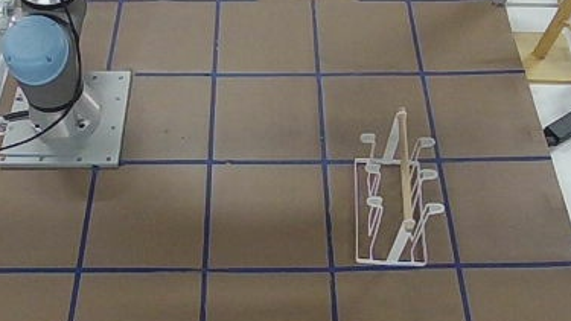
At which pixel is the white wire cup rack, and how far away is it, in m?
(392, 213), 1.109 m
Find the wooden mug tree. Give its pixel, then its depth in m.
(547, 55), 1.400 m
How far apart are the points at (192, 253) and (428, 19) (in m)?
0.825
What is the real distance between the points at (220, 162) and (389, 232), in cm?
37.5
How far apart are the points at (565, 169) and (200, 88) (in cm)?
83.8
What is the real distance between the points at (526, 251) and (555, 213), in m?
0.112
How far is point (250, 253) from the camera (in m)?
1.078
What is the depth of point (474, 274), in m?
1.051
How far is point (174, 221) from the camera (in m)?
1.115
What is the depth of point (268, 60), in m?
1.315
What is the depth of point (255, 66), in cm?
130.8
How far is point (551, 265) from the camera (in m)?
1.059
